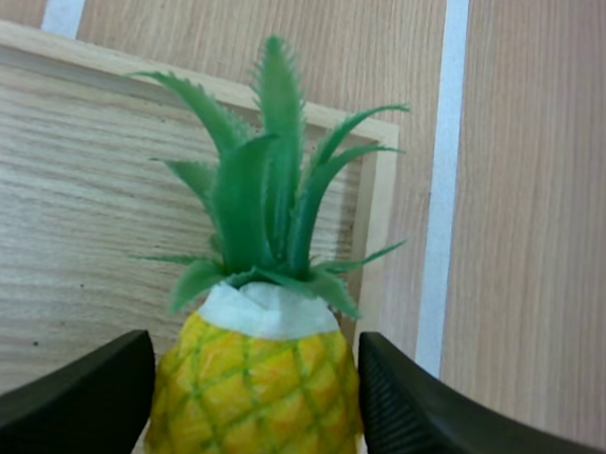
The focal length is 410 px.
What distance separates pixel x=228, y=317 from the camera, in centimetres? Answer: about 9.8 centimetres
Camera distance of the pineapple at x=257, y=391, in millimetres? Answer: about 89 millimetres
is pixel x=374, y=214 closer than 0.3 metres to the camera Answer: yes
